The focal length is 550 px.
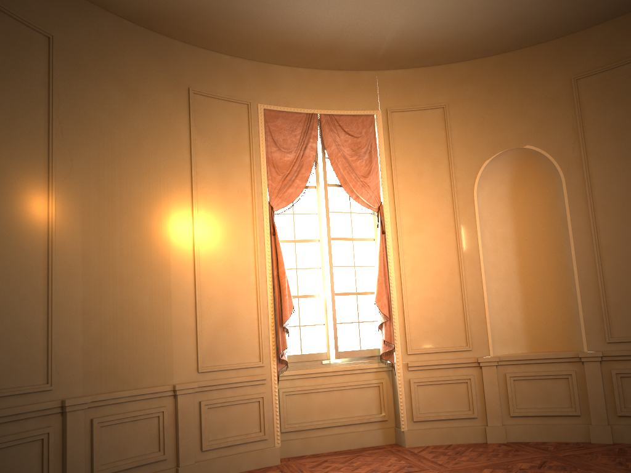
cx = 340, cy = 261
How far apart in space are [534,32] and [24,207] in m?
5.15

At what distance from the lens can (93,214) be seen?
179 inches

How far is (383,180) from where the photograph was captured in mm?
6194

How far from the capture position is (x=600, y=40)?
570 centimetres

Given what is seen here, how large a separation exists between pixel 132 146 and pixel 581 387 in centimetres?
495

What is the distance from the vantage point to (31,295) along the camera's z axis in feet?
13.0

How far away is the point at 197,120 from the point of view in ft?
18.0

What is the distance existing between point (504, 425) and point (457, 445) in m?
0.53

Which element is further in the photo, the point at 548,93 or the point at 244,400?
the point at 548,93

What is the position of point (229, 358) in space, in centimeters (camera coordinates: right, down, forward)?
(-108, 95, 533)

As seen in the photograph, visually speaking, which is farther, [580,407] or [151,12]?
[580,407]

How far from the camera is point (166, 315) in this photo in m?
4.97

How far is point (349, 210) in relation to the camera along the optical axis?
20.6ft

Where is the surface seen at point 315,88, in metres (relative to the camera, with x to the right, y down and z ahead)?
(-0.29, -1.97, 6.22)

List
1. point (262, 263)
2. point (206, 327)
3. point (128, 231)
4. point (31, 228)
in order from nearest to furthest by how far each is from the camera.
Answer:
point (31, 228) < point (128, 231) < point (206, 327) < point (262, 263)

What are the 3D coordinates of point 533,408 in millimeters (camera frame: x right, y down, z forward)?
(2015, 1526, 5699)

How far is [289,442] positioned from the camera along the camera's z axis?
18.8 feet

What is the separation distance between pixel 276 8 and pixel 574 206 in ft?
11.8

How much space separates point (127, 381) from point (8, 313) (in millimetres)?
1154

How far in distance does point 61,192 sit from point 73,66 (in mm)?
1108

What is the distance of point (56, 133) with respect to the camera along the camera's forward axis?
171 inches

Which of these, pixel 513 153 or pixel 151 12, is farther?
pixel 513 153

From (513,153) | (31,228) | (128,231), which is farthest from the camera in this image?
(513,153)
